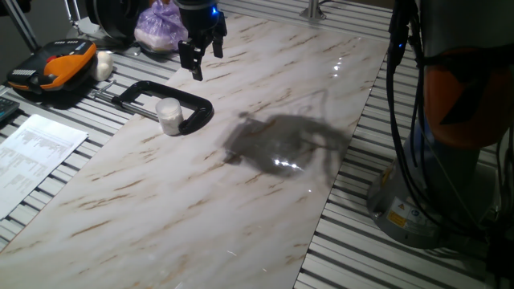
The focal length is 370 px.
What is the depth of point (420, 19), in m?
0.501
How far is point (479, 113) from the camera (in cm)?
47.4
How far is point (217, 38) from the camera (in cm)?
79.6
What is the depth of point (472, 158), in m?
0.519
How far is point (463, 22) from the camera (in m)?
0.449
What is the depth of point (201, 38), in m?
0.750
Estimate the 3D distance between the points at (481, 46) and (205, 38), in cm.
49.3
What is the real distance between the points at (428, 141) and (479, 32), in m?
0.171
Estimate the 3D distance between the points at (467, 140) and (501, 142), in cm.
4.1
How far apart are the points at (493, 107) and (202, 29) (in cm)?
51.2
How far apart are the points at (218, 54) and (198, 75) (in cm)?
9.3
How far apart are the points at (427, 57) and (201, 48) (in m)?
0.436
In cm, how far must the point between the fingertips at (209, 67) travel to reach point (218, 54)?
4.3
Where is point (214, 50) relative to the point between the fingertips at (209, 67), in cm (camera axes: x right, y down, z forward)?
1.1, -4.1, 1.7
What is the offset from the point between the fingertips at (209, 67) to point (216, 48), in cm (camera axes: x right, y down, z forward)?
1.5, -4.4, 0.9
